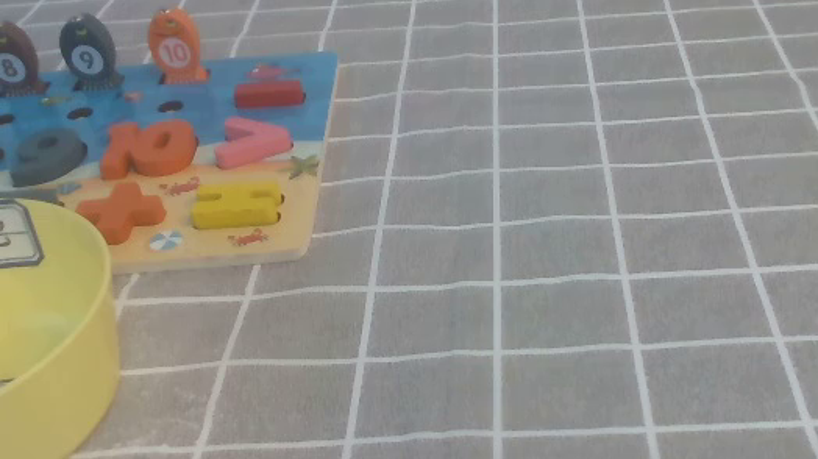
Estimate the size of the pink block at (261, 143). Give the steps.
True size ≈ 2.9 cm
Endpoints: (225, 143), (291, 143)
Apparent size = 291 - 225 = 66 px
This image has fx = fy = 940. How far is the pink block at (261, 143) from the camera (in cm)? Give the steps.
Depth = focal length · true size / apparent size = 940 · 2.9 / 66 = 41.3 cm
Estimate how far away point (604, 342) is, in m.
0.327
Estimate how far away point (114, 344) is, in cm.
31.0
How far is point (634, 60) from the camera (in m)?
0.476
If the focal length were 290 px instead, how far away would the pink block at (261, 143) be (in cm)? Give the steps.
Depth = focal length · true size / apparent size = 290 · 2.9 / 66 = 12.7 cm
